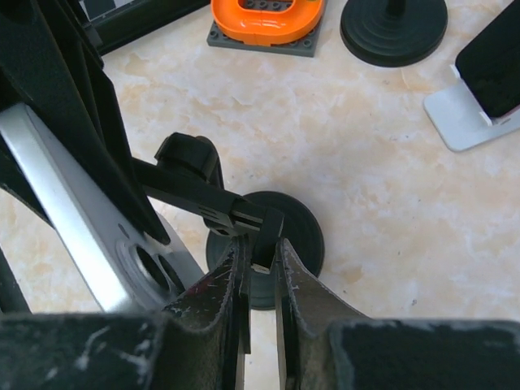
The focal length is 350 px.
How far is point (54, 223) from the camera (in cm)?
7.7
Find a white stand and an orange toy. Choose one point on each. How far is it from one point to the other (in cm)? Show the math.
White stand: pixel (466, 127), depth ≈ 33.6 cm
Orange toy: pixel (260, 28), depth ≈ 38.5 cm
Offset in the image plane ≈ 23.4 cm
Depth offset = 38.5 - 33.6 = 4.9 cm
Distance = √(offset in the image plane² + depth offset²) = √(23.4² + 4.9²) = 23.9 cm
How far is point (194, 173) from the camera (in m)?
0.155
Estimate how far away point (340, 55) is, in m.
0.389
